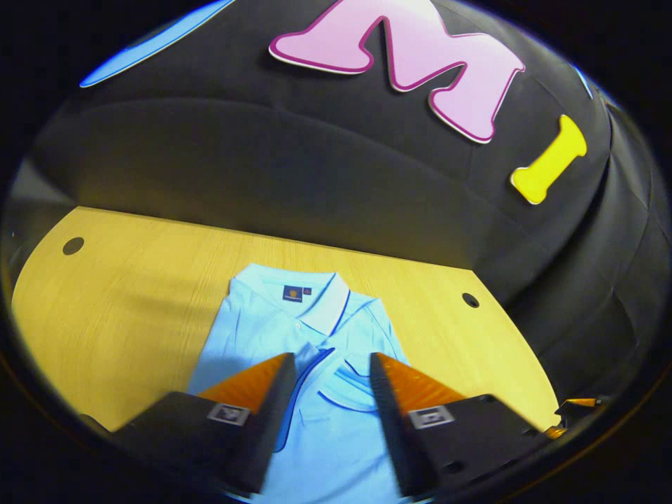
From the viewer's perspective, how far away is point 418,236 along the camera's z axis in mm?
409

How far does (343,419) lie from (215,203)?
1.199 feet

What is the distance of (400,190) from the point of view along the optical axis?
0.319 meters

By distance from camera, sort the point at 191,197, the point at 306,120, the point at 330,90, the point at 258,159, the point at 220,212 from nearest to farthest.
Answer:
the point at 330,90 < the point at 306,120 < the point at 258,159 < the point at 191,197 < the point at 220,212

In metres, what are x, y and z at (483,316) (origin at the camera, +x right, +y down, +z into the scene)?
(0.299, 0.148, 0.372)

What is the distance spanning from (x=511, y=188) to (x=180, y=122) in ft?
1.817

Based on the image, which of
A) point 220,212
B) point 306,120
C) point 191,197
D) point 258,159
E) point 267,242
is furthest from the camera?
point 267,242

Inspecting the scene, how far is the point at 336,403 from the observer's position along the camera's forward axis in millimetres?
184

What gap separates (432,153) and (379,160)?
0.080 metres

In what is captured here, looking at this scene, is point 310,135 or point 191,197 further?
point 191,197

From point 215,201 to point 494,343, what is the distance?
55.0 cm

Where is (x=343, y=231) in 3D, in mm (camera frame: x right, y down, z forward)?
(12, -40, 383)

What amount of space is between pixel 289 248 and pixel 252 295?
133mm

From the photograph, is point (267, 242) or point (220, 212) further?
point (267, 242)

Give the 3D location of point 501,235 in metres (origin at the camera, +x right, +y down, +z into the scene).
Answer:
(0.384, -0.046, 0.424)

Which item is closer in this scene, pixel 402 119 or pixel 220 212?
pixel 402 119

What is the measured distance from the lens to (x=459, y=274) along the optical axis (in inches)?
19.26

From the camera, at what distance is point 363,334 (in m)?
0.286

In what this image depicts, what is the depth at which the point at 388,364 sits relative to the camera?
13.0 centimetres

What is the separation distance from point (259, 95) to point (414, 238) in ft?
1.215

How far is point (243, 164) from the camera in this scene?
258 mm

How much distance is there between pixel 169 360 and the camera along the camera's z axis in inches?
6.13

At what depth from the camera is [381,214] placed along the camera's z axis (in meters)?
0.357
